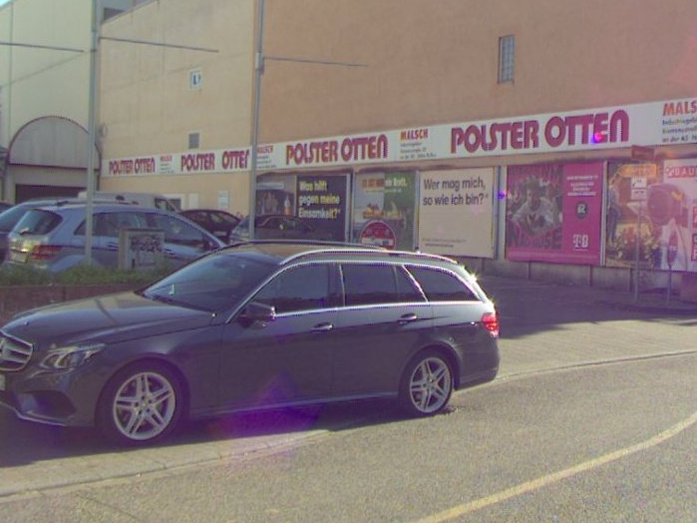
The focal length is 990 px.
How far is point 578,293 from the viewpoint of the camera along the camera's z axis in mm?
22234

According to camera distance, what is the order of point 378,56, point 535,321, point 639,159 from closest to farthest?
point 535,321, point 639,159, point 378,56

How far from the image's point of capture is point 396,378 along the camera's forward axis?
9005mm

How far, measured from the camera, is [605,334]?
1522cm

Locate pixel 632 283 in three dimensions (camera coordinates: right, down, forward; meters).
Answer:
(6.98, 0.53, 23.93)

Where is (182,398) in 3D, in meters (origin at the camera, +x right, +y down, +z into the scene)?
(-1.28, 1.03, 7.79)

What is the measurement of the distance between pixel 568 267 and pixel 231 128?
2177 cm

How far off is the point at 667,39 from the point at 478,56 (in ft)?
23.2

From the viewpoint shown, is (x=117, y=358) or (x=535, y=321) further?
(x=535, y=321)

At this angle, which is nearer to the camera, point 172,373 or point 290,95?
point 172,373

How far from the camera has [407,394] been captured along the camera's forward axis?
361 inches

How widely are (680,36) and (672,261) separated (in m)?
5.07

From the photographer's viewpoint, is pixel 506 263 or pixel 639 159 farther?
pixel 506 263

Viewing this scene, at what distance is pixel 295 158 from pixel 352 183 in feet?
13.9

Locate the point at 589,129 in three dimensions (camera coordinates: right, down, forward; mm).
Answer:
(6225, -3261, 25141)

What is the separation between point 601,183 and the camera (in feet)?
80.9

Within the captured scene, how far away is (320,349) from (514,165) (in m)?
19.8

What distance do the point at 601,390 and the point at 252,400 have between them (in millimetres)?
4113

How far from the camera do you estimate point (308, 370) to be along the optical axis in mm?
8470

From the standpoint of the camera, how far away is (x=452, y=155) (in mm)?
30028

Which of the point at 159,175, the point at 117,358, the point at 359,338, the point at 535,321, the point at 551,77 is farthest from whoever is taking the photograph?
the point at 159,175

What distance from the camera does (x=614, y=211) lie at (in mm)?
24226

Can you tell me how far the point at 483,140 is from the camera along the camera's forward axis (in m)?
28.8
